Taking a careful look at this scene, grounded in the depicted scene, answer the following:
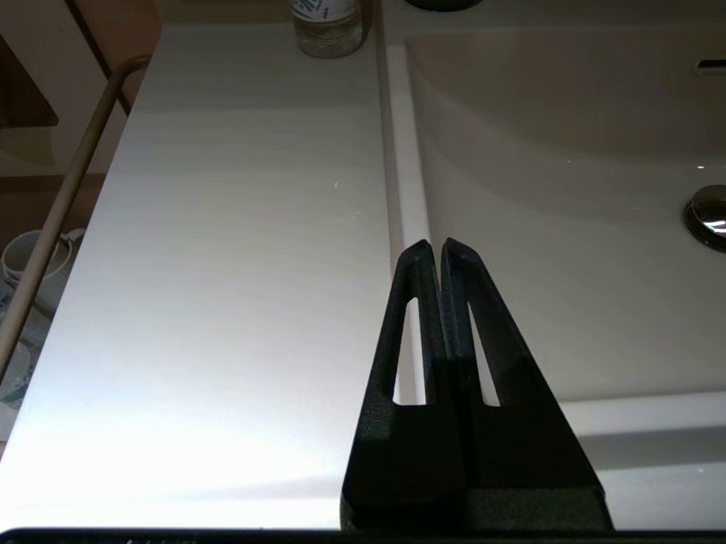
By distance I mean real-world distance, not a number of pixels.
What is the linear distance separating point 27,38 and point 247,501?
545 mm

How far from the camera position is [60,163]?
0.679 metres

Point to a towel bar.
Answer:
(37, 264)

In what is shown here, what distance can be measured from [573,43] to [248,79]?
0.293 meters

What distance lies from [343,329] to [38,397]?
17.3 cm

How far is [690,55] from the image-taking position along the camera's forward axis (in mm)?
418

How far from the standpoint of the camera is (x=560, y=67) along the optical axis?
0.427 meters

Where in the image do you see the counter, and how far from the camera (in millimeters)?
[226,264], 335 millimeters

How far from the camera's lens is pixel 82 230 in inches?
15.04

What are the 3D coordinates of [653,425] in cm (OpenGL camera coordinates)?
(13.0, -6.9, -21.0)

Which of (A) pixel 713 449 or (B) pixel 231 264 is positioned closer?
(A) pixel 713 449

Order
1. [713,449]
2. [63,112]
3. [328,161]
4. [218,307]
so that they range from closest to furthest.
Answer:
1. [713,449]
2. [218,307]
3. [328,161]
4. [63,112]

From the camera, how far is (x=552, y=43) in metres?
0.413

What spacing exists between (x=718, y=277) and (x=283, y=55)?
449 millimetres

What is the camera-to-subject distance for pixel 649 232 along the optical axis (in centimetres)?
43.1

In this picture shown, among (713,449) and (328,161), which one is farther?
(328,161)

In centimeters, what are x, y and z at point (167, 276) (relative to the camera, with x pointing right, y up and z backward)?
(-12.7, -0.3, -32.9)

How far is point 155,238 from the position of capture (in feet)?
1.143

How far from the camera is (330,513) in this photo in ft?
0.771
